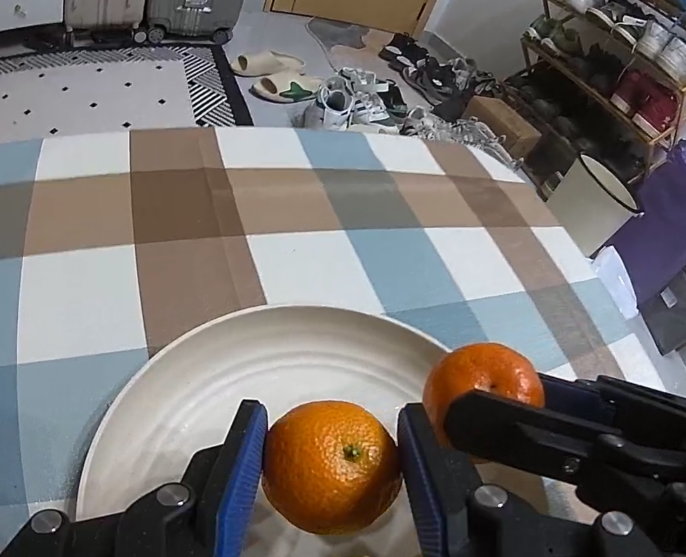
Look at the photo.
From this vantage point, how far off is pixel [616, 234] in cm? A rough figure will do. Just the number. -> 133
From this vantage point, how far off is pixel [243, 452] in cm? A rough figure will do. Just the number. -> 9
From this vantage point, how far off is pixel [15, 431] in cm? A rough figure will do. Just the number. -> 15
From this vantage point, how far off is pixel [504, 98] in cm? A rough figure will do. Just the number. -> 168
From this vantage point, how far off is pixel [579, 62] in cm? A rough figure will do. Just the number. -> 138
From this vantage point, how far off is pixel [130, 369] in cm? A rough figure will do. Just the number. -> 20
